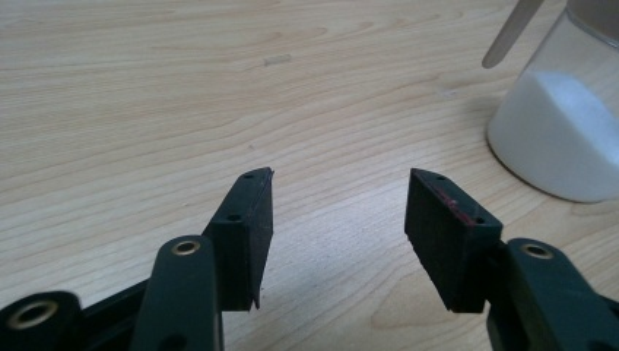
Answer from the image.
Is pixel (469, 242) nearer to the camera than pixel (200, 318), or the other way round?
pixel (200, 318)

Between pixel (469, 242) and pixel (457, 294), how far is it? In cm, please. Leave out the unit.
1.5

Relative to the camera, is pixel (431, 247) farther off than pixel (505, 332)? (yes/no)
Yes

Need depth of pixel (126, 310) from the camera. In cm, please. Leave out the unit.
6.4

